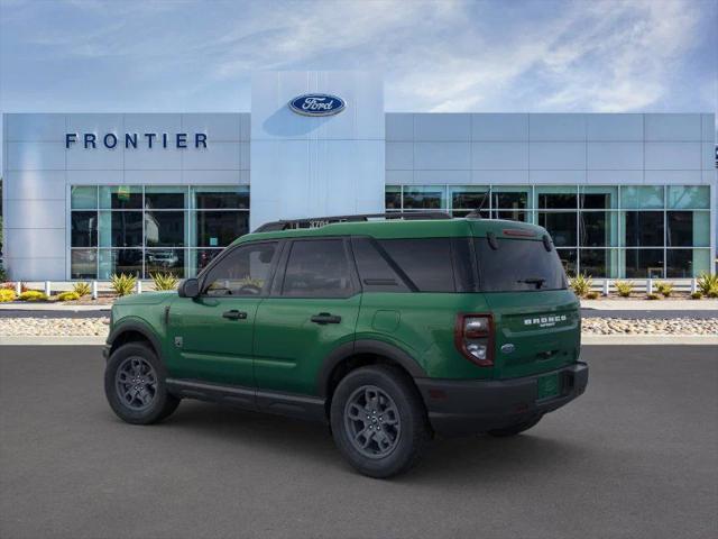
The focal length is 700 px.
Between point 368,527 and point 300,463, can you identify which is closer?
point 368,527

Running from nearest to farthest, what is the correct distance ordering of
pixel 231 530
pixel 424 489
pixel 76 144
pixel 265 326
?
pixel 231 530 → pixel 424 489 → pixel 265 326 → pixel 76 144

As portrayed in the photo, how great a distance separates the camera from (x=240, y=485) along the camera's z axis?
4898 mm

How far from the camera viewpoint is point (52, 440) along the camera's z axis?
6.11 meters

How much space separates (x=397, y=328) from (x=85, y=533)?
235cm

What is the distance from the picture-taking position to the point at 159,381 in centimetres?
658

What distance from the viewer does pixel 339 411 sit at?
17.3 ft

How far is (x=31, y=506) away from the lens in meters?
4.44

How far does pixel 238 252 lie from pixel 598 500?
11.6ft

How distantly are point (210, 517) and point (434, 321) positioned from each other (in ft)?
6.25

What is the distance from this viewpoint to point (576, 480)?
16.6 ft

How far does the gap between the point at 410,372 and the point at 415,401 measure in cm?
22

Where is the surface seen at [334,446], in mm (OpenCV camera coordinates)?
(-205, 1504, 5988)

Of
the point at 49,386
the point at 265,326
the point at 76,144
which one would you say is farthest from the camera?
the point at 76,144

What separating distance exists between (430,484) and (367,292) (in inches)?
56.8

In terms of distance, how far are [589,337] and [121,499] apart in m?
10.7

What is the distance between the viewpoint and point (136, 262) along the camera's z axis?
96.4 feet

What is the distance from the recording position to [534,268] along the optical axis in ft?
17.8

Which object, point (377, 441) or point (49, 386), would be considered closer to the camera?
point (377, 441)

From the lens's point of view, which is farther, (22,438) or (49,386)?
(49,386)

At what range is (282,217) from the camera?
2805 cm

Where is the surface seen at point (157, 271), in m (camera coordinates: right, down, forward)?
(-8.38, 0.07, 29.28)

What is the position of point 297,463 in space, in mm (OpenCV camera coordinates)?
(-475, 1504, 5469)
